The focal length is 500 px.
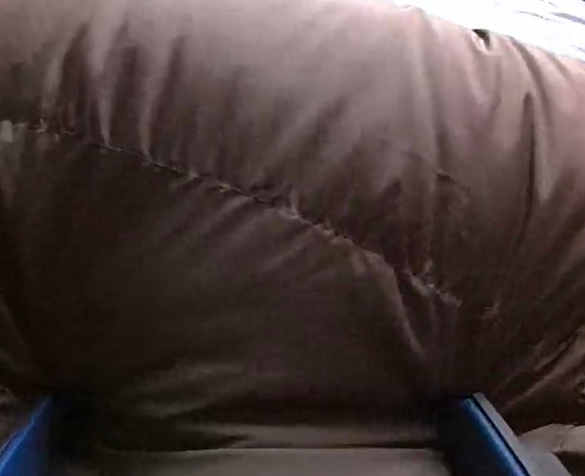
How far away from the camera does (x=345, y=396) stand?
4.12 inches

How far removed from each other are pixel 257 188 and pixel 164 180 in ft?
0.064

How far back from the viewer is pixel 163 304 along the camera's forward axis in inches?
3.97

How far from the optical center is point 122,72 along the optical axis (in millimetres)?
102

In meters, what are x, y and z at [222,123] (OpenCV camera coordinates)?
(-0.014, -0.024, 0.101)

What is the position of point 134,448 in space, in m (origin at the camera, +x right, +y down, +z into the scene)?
(-0.037, 0.050, 0.106)

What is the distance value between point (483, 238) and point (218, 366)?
0.212 ft

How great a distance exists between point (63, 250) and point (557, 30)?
0.460 m

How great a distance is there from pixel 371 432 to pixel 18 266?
9.0 cm

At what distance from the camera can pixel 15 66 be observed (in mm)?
103

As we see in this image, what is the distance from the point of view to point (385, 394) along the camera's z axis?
0.348 feet

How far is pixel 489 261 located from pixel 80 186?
0.304ft

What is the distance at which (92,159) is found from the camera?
0.101 metres

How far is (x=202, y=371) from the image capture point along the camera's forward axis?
10.2 centimetres

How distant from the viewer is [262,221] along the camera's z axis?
101 mm

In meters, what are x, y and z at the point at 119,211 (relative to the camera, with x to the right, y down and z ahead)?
(-0.037, -0.006, 0.101)

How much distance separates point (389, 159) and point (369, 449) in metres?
0.064

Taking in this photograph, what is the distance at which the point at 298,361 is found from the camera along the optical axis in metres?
0.102
